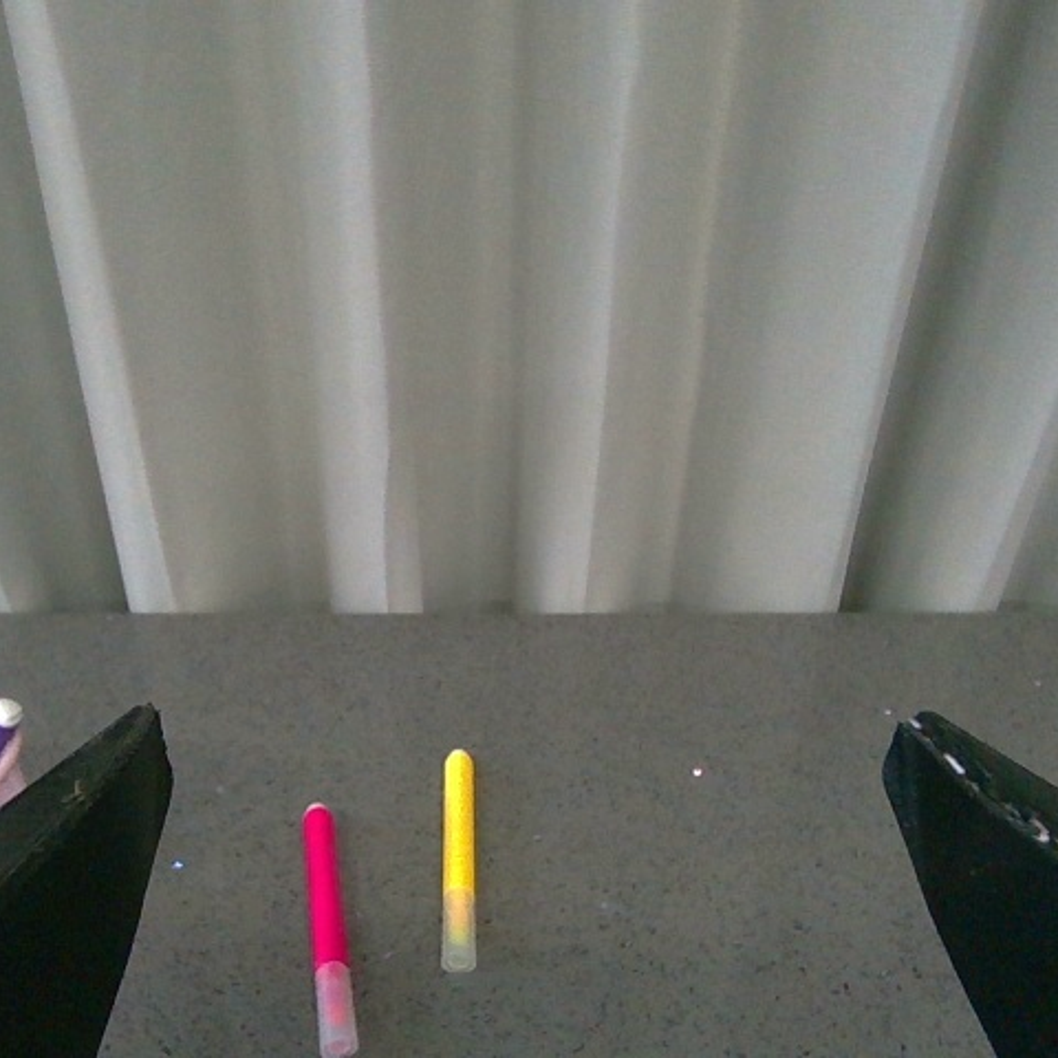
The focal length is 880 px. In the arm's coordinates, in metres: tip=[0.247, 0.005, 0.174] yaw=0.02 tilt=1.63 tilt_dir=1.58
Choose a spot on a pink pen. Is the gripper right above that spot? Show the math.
Pink pen: at (320, 849)
Spot straight below the gripper: below the image
Gap right in the image ≈ -0.075 m
Gap up in the image ≈ 0.239 m
Image right, in the arm's axes = (cos(yaw), sin(yaw)) = (cos(0.02), sin(0.02)) = (1.000, 0.020)
Image up, in the arm's axes = (-sin(yaw), cos(yaw)) = (-0.020, 1.000)
Move = gap right × image right + gap up × image up = -0.075 × (1.000, 0.020) + 0.239 × (-0.020, 1.000) = (-0.080, 0.237) m
New position = tip + move = (0.247, 0.005) + (-0.080, 0.237) = (0.167, 0.242) m
Length of the move = √((-0.080)² + 0.237²) = 0.250 m
Lined up (within 0.02 m)? 0.250 ≥ 0.02, so no
